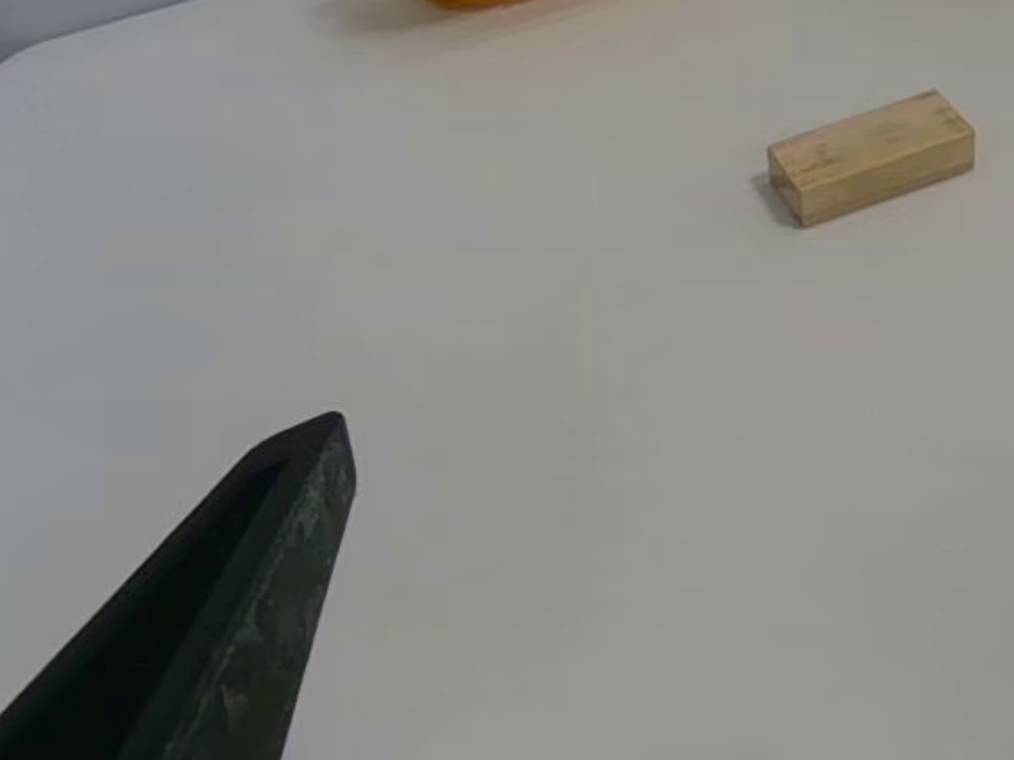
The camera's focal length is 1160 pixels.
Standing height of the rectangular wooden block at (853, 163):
1.5 cm
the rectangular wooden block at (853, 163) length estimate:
6.4 cm
